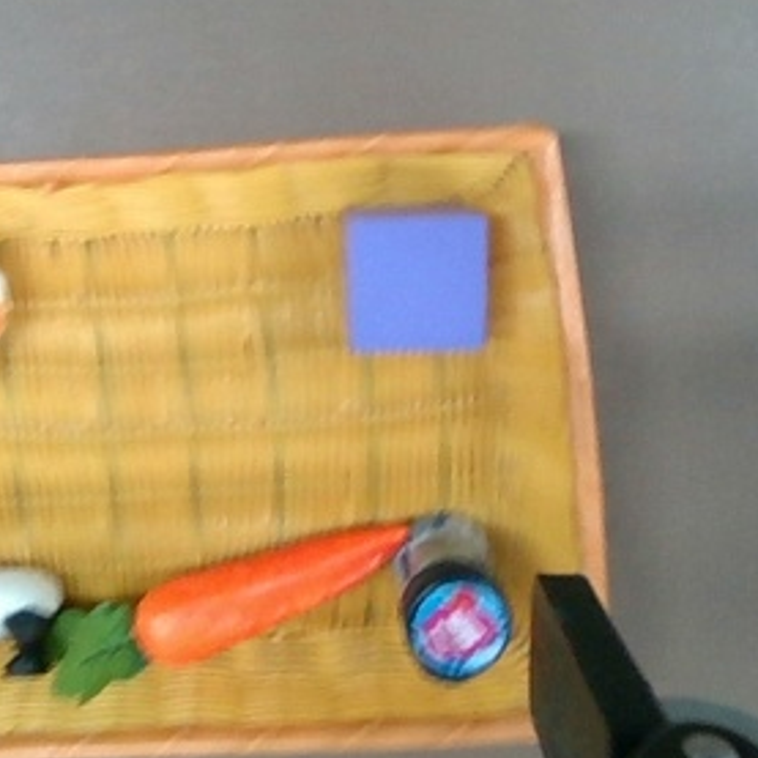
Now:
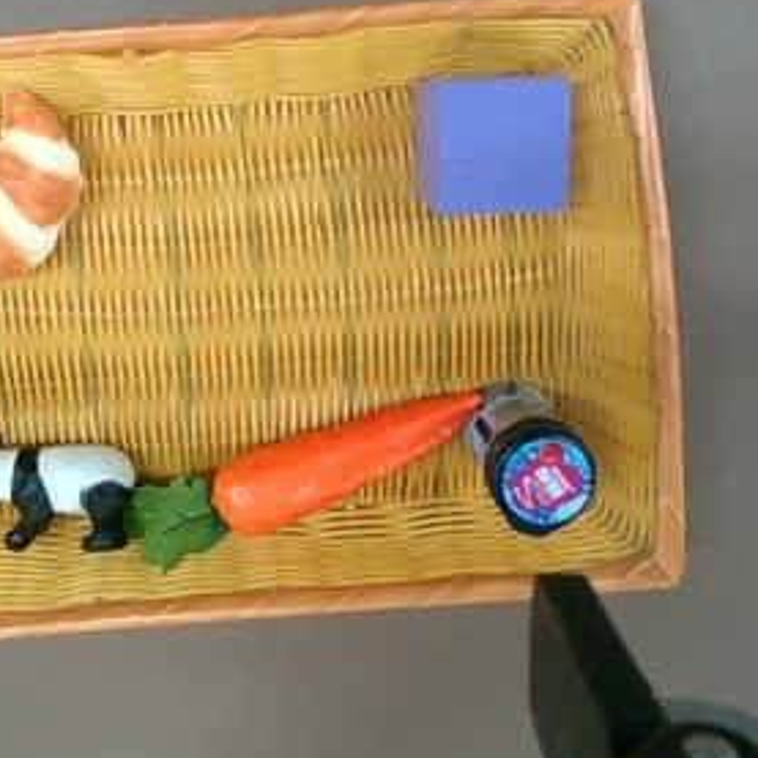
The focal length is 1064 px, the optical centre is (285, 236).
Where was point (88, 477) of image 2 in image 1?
[10, 602]
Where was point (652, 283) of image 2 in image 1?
[573, 423]
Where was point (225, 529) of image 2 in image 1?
[146, 660]
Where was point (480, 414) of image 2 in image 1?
[406, 547]
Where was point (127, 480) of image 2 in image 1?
[51, 604]
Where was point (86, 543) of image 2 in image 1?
[8, 667]
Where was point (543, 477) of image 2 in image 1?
[456, 623]
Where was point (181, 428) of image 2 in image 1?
[112, 550]
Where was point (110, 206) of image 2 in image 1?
[42, 329]
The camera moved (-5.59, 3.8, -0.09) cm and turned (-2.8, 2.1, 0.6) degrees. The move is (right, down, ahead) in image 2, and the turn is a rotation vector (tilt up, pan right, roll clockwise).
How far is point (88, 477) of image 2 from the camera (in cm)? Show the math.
Same point in image 1: (10, 602)
Lens distortion: small
Without the rotation = (10, 602) rotated by (2.8, -2.1, -0.6) degrees = (-24, 551)
Parallax in x = -24 - 88 = -112 px
Pixels from centre = -24 - 285 = -309 px
Depth = (focal length · move right - pixels from centre · move ahead) / parallax = (1064 · (-5.59) - (-309) · (-0.09)) / (-112) = (-5947.76 - 27.81) / (-112) = -5975.57 / (-112) = 53.4 cm
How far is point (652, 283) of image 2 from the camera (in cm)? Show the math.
Same point in image 1: (573, 423)
Lens distortion: small
Without the rotation = (573, 423) rotated by (2.8, -2.1, -0.6) degrees = (531, 366)
Parallax in x = 531 - 652 = -121 px
Pixels from centre = 531 - 285 = 246 px
Depth = (focal length · move right - pixels from centre · move ahead) / parallax = (1064 · (-5.59) - 246 · (-0.09)) / (-121) = (-5947.76 - (-22.14)) / (-121) = -5925.62 / (-121) = 49.0 cm
